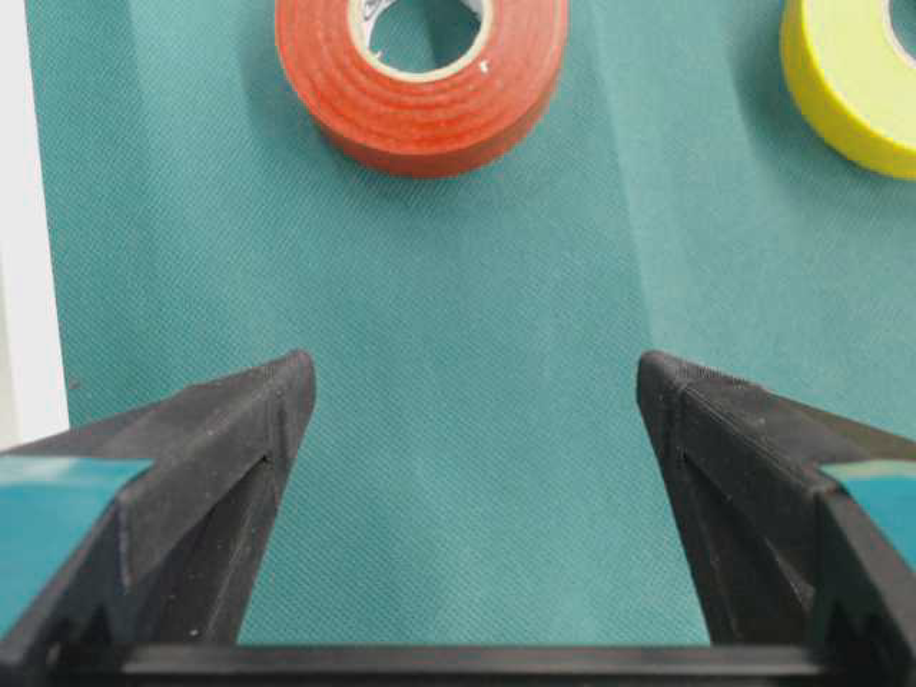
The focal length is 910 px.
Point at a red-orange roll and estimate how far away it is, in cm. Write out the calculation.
Position in the image: (444, 122)
Endpoints: (295, 88), (553, 88)
Apparent size = 553 - 295 = 258 px
Real size: about 6.4 cm
Depth = focal length * real size / apparent size = 910 * 6.4 / 258 = 22.6 cm
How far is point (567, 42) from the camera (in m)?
0.25
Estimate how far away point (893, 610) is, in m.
0.08
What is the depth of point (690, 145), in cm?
24.0
